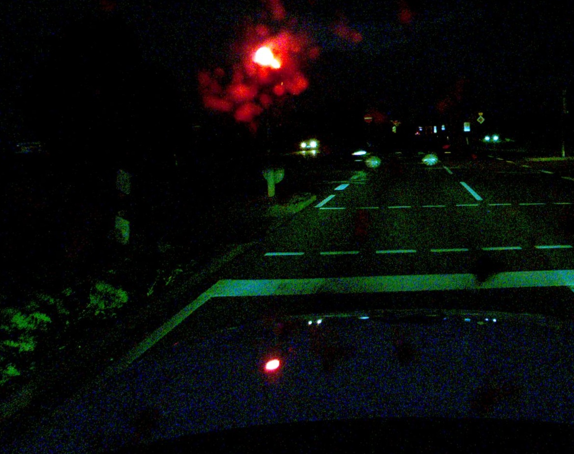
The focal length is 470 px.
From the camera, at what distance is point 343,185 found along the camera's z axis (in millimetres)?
14283

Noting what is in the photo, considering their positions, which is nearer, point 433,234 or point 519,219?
point 433,234

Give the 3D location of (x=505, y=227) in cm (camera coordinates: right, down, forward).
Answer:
(336, 9, 698)

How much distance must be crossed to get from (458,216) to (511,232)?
154cm

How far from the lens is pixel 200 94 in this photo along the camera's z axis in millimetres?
36694

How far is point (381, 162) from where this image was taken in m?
21.0

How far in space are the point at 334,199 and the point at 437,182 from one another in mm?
4167

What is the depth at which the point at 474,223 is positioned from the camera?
745cm

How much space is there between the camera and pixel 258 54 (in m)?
10.5

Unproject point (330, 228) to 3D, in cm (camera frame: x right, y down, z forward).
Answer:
(71, 4, 788)

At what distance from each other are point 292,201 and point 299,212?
80 cm

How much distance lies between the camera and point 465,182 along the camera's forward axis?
13420 millimetres

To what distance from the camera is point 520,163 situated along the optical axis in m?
20.5

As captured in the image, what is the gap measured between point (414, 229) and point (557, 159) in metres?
19.3

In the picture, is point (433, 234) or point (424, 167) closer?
point (433, 234)

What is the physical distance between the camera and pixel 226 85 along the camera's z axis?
3634 cm

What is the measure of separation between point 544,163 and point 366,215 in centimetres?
1536

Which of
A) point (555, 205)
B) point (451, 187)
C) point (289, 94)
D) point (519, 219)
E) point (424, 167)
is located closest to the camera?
point (519, 219)

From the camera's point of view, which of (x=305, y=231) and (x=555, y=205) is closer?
(x=305, y=231)

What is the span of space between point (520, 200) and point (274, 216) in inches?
207

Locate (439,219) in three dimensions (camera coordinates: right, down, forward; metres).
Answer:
(2.59, -0.06, 7.95)

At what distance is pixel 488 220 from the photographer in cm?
762

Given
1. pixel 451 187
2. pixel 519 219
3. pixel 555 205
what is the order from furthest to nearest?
1. pixel 451 187
2. pixel 555 205
3. pixel 519 219
